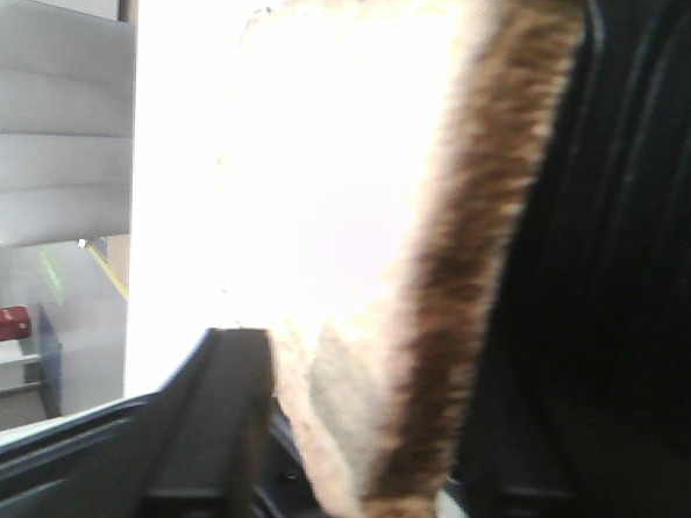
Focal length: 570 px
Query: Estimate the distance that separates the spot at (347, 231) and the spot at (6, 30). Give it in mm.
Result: 1253
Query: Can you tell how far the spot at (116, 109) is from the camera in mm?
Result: 1288
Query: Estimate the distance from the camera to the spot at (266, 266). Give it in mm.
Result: 142
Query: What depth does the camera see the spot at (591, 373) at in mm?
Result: 115
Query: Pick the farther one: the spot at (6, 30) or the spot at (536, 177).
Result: spot at (6, 30)
